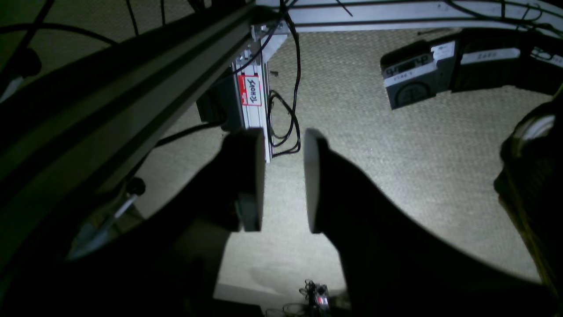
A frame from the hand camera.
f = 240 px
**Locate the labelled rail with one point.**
column 252, row 94

